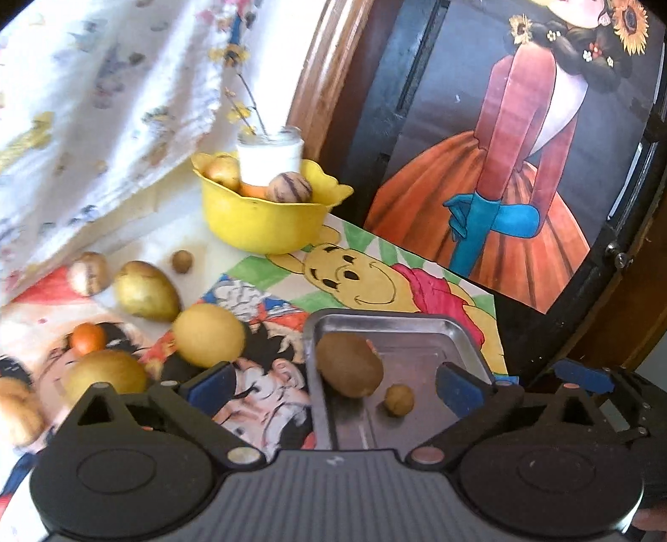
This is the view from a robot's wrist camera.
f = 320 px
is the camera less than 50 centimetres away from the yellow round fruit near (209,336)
Yes
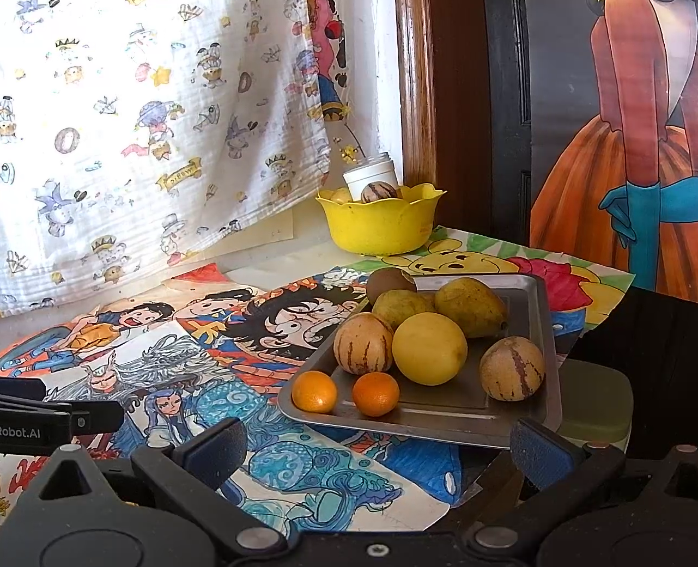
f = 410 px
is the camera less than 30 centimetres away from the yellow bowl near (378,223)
No
